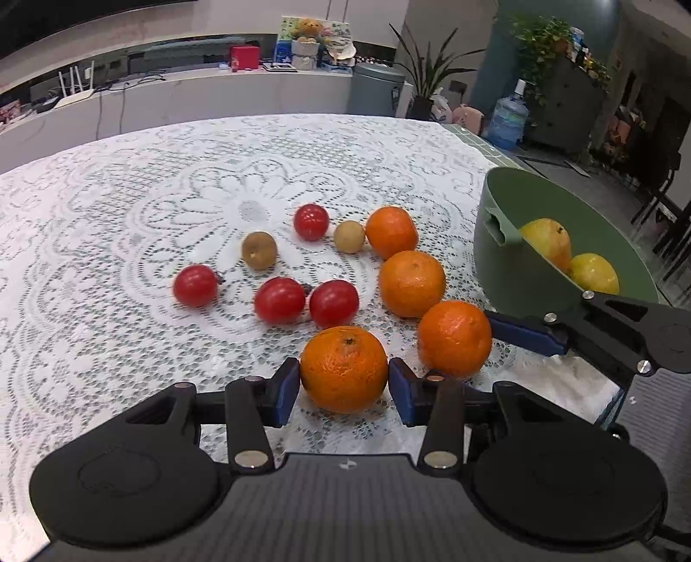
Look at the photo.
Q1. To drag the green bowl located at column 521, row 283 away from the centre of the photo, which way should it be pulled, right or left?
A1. Right.

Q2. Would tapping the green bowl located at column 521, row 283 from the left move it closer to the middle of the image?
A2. No.

